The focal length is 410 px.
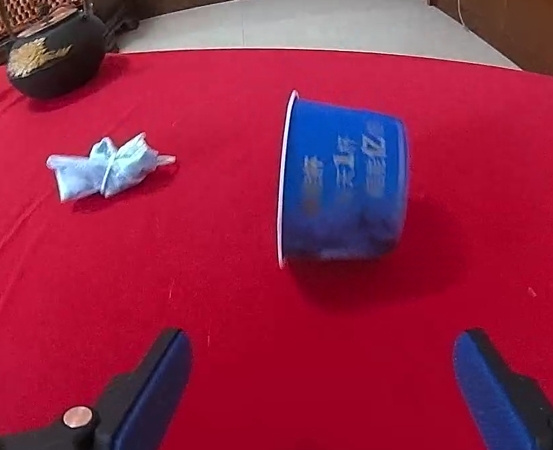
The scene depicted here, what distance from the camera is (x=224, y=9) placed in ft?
7.410

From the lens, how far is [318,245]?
17.2cm

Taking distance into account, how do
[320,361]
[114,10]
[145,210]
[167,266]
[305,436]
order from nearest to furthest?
[305,436] → [320,361] → [167,266] → [145,210] → [114,10]

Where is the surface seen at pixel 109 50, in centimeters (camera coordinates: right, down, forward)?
(-89.8, -90.3, 190.5)

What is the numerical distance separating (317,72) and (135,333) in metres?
0.295

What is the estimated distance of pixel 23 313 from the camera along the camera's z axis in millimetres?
215

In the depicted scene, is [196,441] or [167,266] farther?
[167,266]

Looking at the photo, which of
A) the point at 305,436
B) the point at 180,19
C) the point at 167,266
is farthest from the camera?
the point at 180,19

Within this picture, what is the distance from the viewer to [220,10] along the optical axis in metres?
2.245

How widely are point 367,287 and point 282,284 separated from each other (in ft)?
0.139

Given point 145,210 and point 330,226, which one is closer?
point 330,226

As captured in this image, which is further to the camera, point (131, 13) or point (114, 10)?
point (131, 13)

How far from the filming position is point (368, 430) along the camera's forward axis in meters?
0.145

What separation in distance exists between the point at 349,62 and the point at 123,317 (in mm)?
321

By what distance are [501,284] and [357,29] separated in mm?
1814

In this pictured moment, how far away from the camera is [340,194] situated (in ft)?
0.530

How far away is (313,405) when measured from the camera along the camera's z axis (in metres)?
0.157

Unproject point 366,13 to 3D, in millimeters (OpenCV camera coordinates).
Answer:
(440, -1097, 1892)

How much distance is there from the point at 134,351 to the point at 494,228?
202mm

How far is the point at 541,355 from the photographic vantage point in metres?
0.149

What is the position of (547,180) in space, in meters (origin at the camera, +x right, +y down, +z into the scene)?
(0.177, -0.029, 0.227)

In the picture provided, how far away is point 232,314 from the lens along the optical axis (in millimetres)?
196

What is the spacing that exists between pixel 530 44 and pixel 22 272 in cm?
159.4
